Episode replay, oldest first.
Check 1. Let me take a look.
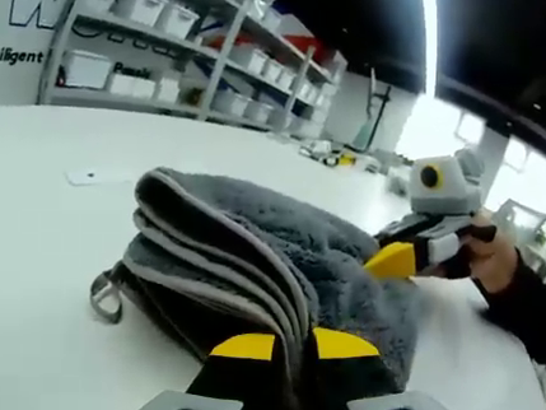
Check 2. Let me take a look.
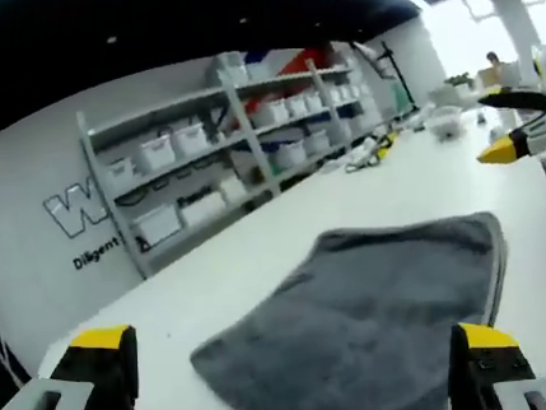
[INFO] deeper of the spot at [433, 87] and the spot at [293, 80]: The spot at [433, 87].
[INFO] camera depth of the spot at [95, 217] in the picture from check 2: 87 inches.
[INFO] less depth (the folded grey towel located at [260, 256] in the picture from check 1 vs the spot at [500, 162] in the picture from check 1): The folded grey towel located at [260, 256] in the picture from check 1.
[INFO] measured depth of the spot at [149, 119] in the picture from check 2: 89 inches.
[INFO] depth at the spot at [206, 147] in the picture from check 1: 26 inches.
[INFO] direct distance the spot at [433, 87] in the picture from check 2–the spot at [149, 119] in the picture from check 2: 214 inches.
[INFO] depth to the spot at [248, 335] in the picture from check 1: 4 inches.
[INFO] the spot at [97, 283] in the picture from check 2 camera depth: 82 inches.
